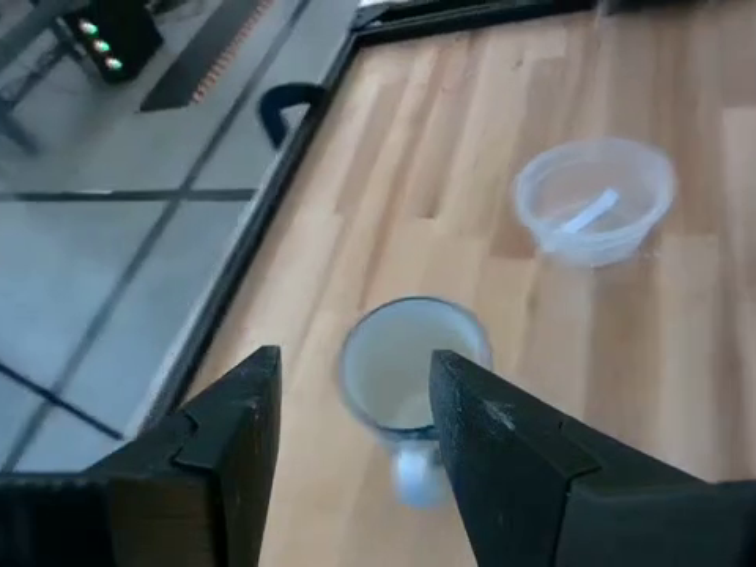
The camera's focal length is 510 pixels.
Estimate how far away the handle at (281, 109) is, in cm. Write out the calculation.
True size ≈ 8.0 cm
Opposite edges: (265, 128), (305, 83)
Size in pixels = √((305 − 265)² + (128 − 83)²) = 60 px
Distance from the camera = focal length × true size / size in pixels = 510 × 8.0 / 60 = 68.0 cm
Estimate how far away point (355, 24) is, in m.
0.771
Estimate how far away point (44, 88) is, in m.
3.472
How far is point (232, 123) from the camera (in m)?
2.402
